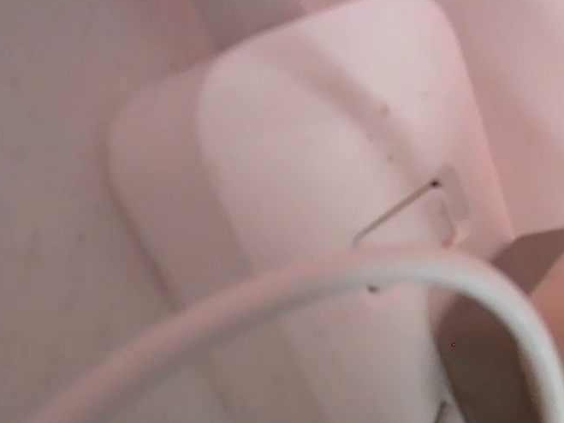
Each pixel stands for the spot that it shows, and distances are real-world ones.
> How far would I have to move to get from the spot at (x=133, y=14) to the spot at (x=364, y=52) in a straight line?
2.8 centimetres
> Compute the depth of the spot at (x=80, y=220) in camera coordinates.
7.6 centimetres
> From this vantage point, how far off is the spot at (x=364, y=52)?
7.9 centimetres
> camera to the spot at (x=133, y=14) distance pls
8.1 centimetres
